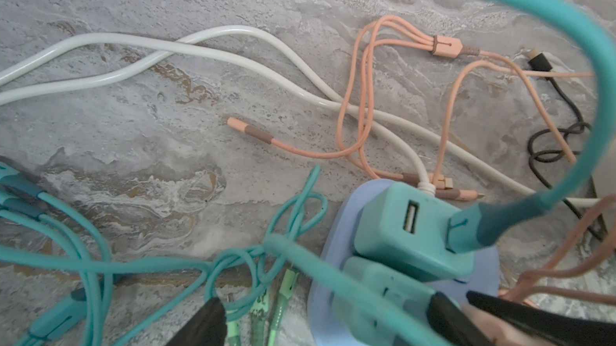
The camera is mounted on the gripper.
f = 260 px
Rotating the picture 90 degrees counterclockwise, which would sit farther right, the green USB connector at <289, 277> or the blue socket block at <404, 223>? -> the green USB connector
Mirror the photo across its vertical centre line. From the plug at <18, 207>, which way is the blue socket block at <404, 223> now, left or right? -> left
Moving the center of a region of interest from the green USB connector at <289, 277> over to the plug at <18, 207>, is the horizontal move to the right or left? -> left
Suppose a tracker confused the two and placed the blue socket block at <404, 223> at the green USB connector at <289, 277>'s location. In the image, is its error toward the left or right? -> left
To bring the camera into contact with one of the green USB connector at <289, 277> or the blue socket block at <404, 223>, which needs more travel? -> the green USB connector
